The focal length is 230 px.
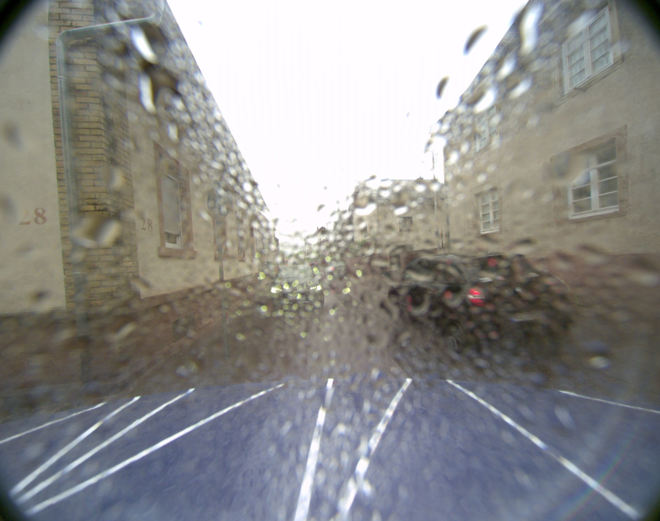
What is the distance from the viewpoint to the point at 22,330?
2.72 meters

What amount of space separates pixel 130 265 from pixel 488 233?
389 inches

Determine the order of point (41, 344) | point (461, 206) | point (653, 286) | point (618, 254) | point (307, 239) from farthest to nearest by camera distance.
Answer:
point (307, 239)
point (461, 206)
point (618, 254)
point (653, 286)
point (41, 344)

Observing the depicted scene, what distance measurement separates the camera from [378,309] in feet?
24.7

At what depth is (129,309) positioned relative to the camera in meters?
3.33

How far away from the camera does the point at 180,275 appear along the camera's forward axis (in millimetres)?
4874

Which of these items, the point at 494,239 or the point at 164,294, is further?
the point at 494,239

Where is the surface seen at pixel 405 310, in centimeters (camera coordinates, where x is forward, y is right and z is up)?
(528, 169, -108)

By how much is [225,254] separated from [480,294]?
7.54 meters

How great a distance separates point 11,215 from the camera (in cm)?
279

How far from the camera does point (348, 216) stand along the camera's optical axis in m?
28.2

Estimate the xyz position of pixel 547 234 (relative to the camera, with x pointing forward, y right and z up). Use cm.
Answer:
(602, 560, 74)

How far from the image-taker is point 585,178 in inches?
208

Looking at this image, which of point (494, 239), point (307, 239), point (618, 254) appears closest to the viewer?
point (618, 254)

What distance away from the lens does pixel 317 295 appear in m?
7.20

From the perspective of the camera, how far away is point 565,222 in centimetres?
564

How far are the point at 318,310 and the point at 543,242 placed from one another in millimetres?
6616

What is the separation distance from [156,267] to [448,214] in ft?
34.1

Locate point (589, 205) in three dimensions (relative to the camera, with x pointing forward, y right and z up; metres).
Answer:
(5.24, 5.83, 1.31)

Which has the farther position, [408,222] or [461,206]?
[408,222]

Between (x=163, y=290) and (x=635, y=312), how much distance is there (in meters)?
8.91

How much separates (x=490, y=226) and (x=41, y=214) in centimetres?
1065

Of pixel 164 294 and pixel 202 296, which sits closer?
pixel 164 294
